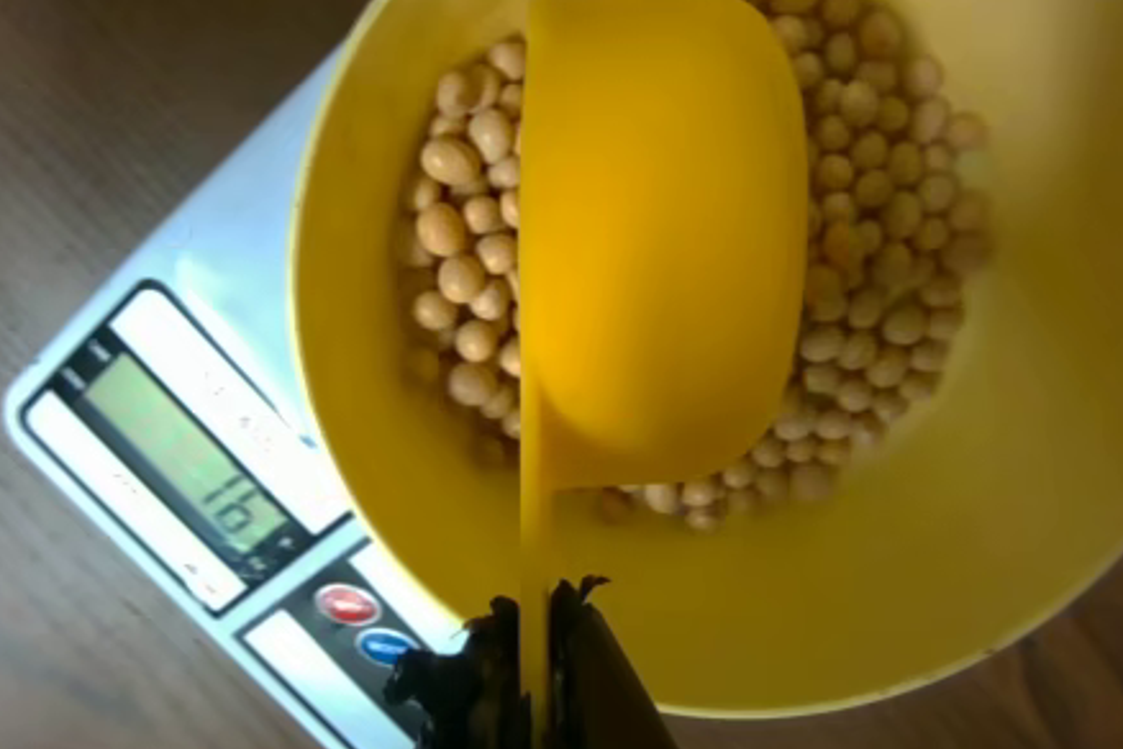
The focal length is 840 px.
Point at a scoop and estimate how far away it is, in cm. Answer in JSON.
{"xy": [665, 116], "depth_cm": 8.6}
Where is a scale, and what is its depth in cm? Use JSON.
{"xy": [152, 406], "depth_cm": 18.4}
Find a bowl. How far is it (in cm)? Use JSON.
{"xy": [803, 611], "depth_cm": 13.3}
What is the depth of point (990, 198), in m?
0.130
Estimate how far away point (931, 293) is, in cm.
13.7
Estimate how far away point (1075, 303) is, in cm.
11.9
